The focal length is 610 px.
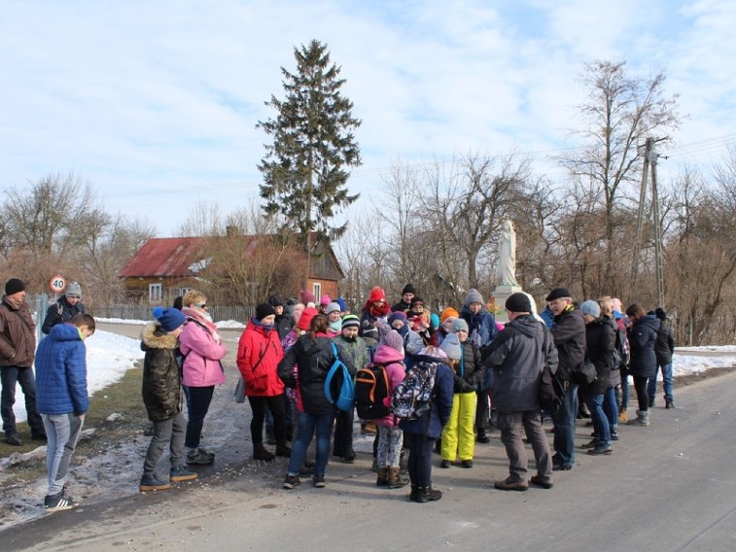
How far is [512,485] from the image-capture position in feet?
18.8

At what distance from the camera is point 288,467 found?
6.03 meters

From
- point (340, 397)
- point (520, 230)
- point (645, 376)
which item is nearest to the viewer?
point (340, 397)

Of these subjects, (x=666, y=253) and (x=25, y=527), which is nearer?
(x=25, y=527)

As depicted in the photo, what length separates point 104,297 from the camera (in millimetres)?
48392

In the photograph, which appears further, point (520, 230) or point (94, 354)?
point (520, 230)

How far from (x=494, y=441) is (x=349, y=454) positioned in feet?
6.81

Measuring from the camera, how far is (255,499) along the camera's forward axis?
5.45 metres

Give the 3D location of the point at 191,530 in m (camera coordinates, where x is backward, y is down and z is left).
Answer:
(-4.66, 1.96, 1.36)

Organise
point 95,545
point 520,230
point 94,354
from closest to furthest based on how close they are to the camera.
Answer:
point 95,545 < point 94,354 < point 520,230

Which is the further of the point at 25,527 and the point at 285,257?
the point at 285,257

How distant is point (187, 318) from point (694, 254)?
106ft

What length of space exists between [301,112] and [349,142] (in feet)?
10.7

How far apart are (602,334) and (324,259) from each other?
4073 cm

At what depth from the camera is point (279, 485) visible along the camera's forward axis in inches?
231

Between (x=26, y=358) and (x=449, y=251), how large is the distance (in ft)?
87.1

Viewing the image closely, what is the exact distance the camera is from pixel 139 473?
6291mm

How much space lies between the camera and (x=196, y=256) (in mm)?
40351

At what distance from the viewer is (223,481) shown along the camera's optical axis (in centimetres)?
599

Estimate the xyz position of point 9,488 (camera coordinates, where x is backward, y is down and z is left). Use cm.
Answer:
(-560, 198, 335)

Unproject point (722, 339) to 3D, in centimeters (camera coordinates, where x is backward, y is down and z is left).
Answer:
(-3355, 344, -1917)

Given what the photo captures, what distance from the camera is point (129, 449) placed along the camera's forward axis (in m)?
7.17

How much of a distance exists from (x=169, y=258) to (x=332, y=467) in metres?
48.1
